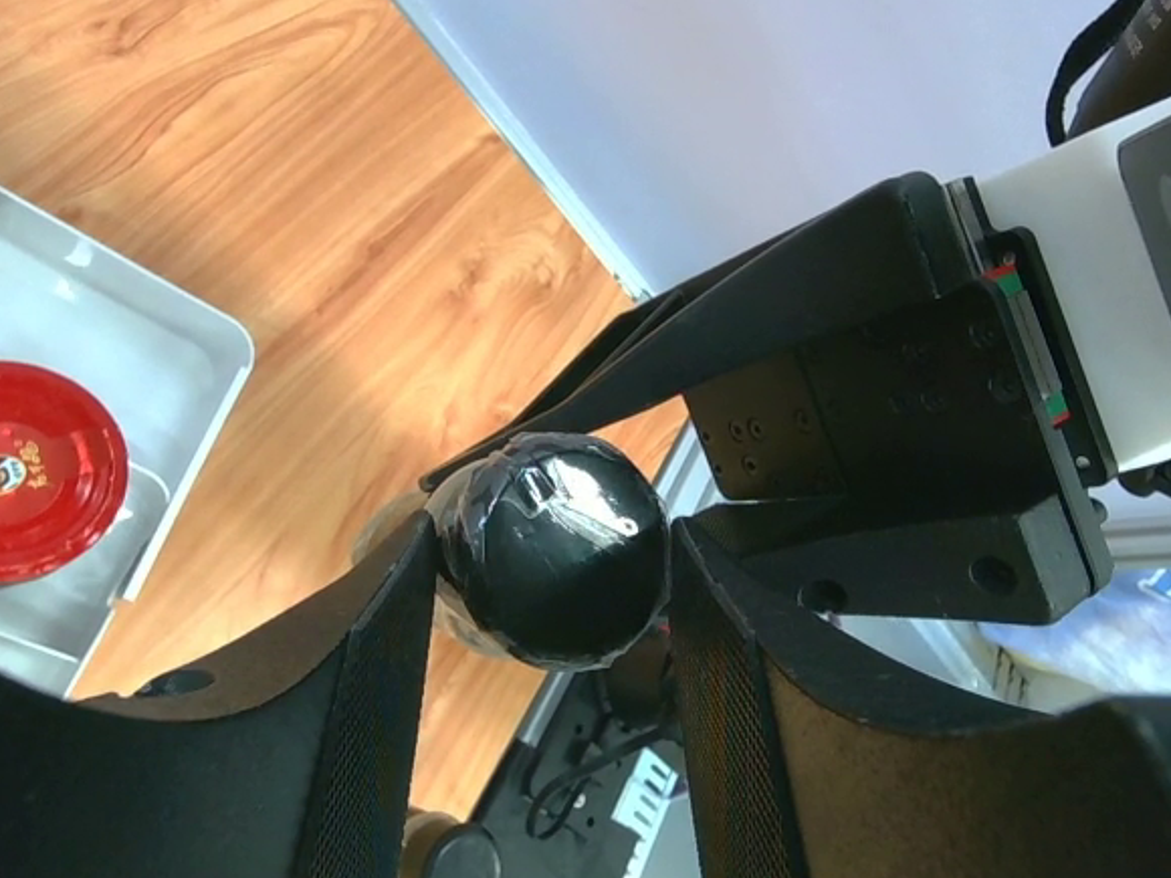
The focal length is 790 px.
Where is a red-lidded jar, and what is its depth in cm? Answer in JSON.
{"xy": [13, 459], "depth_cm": 23.0}
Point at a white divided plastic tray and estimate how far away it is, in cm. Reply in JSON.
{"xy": [45, 297], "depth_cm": 36.3}
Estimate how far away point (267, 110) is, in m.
0.45
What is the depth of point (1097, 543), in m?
0.14
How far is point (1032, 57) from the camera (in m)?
0.44
